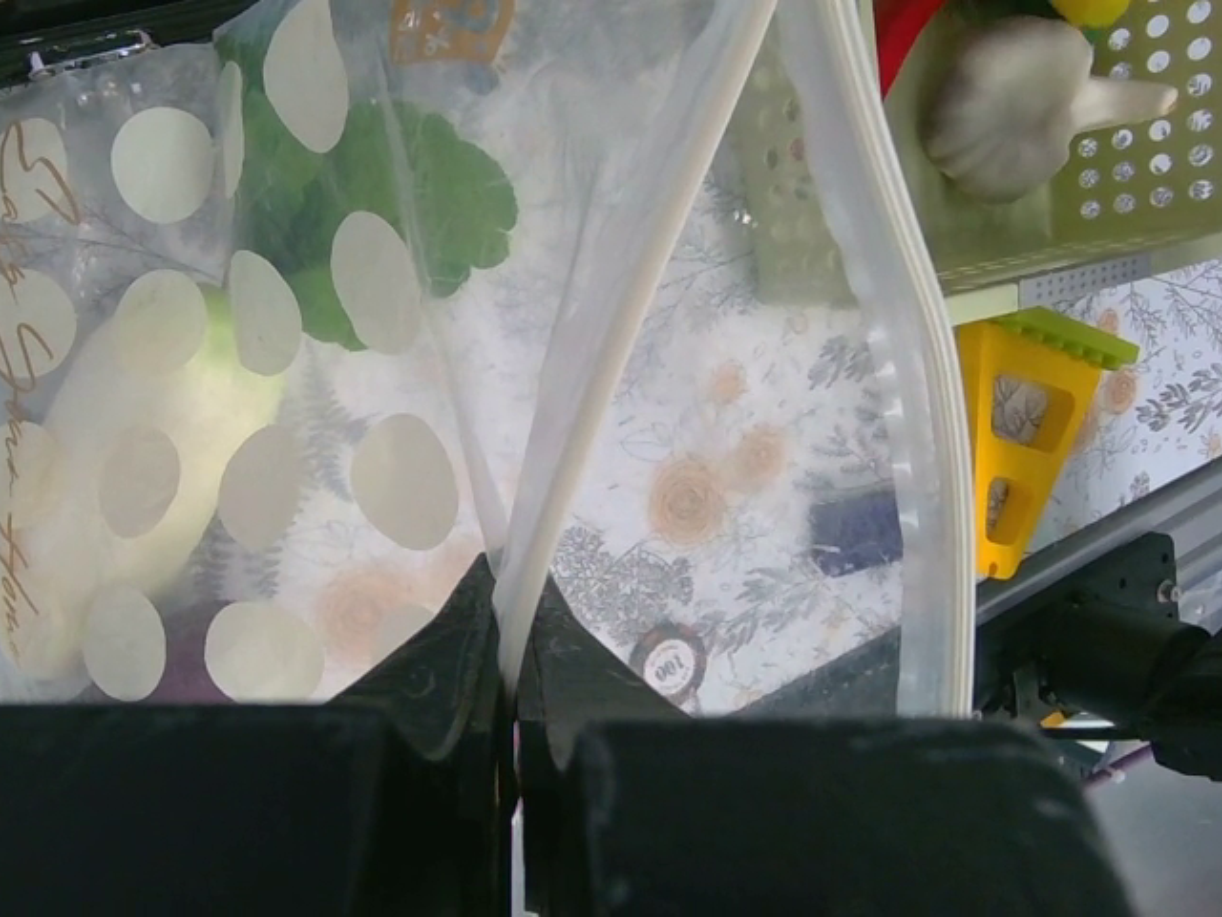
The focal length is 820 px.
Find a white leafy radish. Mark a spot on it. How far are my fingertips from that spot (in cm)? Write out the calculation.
Where the fingertips would meet: at (509, 570), depth ≈ 14.9 cm
White leafy radish: at (205, 402), depth ≈ 26.6 cm
Ahead = object depth - fingertip depth = 26.6 - 14.9 = 11.7 cm
Right of the fingertips ≈ -10.1 cm
Down from the fingertips ≈ -4.0 cm
Straight-line distance = √(ahead² + right² + down²) = √(11.7² + (-10.1)² + (-4.0)²) = 16.0 cm
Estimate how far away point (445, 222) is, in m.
0.30
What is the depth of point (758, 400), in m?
0.37
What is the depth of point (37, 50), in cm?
22.0
